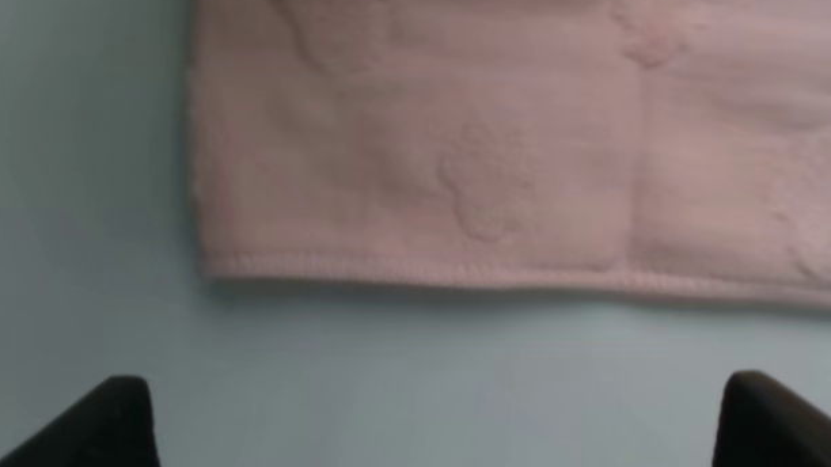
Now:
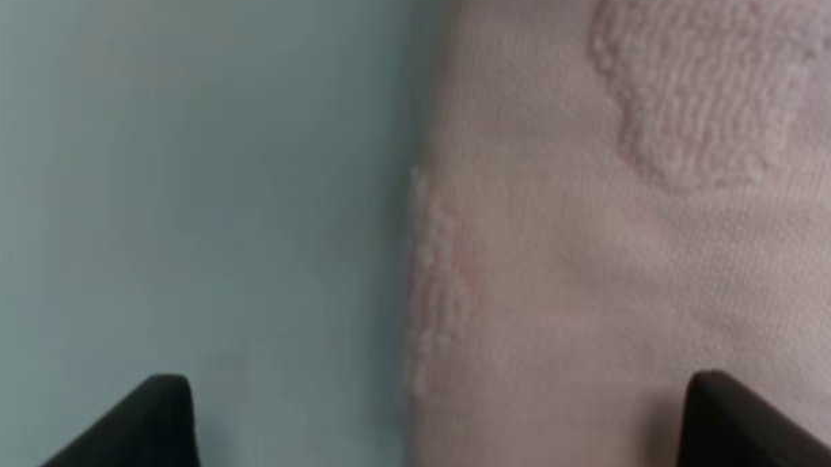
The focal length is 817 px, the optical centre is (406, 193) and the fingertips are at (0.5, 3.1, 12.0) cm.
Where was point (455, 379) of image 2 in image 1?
[216, 182]
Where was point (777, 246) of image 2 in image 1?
[389, 103]
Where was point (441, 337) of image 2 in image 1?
[207, 159]
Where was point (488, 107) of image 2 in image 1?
[220, 32]
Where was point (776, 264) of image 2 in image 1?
[390, 113]
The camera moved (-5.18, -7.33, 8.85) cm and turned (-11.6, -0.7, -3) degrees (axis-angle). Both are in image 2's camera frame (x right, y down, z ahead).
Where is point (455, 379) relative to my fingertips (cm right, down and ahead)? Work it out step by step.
Same point in image 1: (216, 182)
Lens distortion: small
Without the rotation = (216, 182) rotated by (11.6, 0.7, 3) degrees = (227, 4)
Disparity in y = 4 - 379 = -375 px
Pixels from centre = 4 - 193 = -189 px
Depth = (focal length * move down - pixels from centre * move ahead) / disparity = (817 * (-7.33) - (-189) * 8.85) / (-375) = (-5988.61 - (-1672.65)) / (-375) = -4315.96 / (-375) = 11.5 cm
Right of the camera = (x - centre x) * depth / focal length = (455 - 406) * 11.5 / 817 = 0.7 cm
Down from the camera = (y - centre y) * depth / focal length = (379 - 193) * 11.5 / 817 = 2.6 cm
From the fingertips = (right, down, depth) - fingertips = (0.7, 2.6, 11.5) - (0.5, 3.1, 12.0) = (0.2, -0.5, -0.5) cm
Is that point where the fingertips would close? yes
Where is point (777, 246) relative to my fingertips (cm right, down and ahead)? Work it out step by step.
Same point in image 1: (389, 103)
Lens distortion: small
Without the rotation = (389, 103) rotated by (11.6, 0.7, 3) degrees = (408, -71)
Disparity in x = 408 - 777 = -369 px
Pixels from centre = 408 - 406 = 2 px
Depth = (focal length * move right - pixels from centre * move ahead) / disparity = (817 * (-5.18) - 2 * 8.85) / (-369) = (-4232.06 - 17.7) / (-369) = -4249.76 / (-369) = 11.5 cm
Right of the camera = (x - centre x) * depth / focal length = (777 - 406) * 11.5 / 817 = 5.2 cm
Down from the camera = (y - centre y) * depth / focal length = (246 - 193) * 11.5 / 817 = 0.7 cm
From the fingertips = (right, down, depth) - fingertips = (5.2, 0.7, 11.5) - (0.5, 3.1, 12.0) = (4.7, -2.4, -0.5) cm
Is that point where the fingertips would close? no
